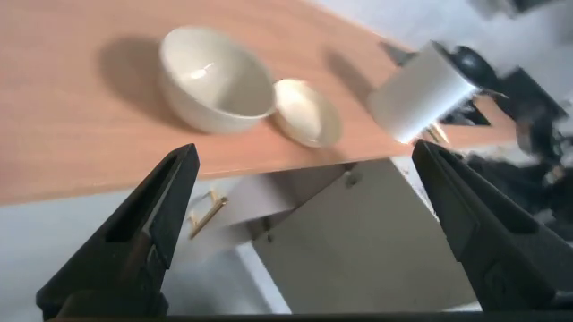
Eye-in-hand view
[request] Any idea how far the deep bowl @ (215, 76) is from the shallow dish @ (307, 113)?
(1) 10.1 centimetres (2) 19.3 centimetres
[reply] 2
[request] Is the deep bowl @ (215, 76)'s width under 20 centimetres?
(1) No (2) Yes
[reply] 2
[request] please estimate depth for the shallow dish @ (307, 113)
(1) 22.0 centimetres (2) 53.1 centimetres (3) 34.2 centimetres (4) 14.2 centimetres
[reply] 2
